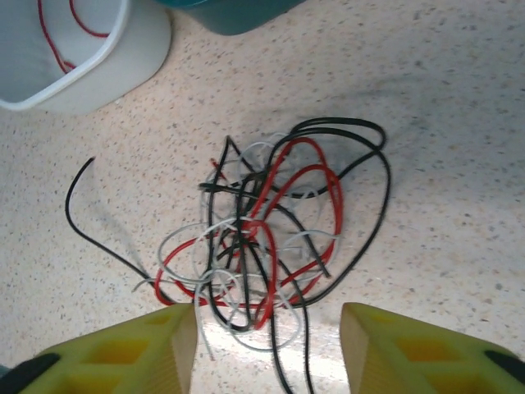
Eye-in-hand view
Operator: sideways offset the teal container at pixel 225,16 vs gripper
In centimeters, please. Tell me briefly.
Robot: About 2.8 cm to the left.
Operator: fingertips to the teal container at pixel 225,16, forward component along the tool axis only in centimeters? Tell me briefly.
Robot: 17.5 cm forward.
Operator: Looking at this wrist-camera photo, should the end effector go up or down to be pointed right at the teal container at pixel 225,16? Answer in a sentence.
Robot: Shift up, then it points at the teal container at pixel 225,16.
